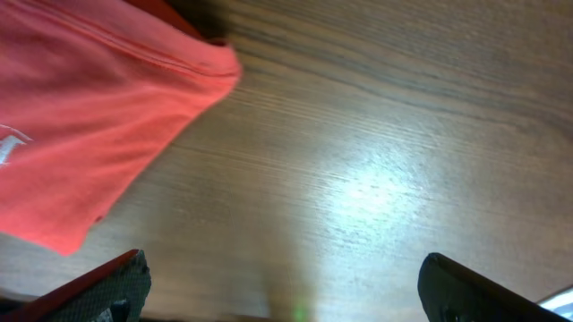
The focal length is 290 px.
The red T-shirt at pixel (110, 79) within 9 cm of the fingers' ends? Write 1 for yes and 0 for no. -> 0
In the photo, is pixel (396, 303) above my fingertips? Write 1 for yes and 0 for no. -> 0
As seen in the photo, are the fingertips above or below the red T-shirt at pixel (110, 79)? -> below
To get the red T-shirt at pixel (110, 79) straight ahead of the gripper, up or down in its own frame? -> up
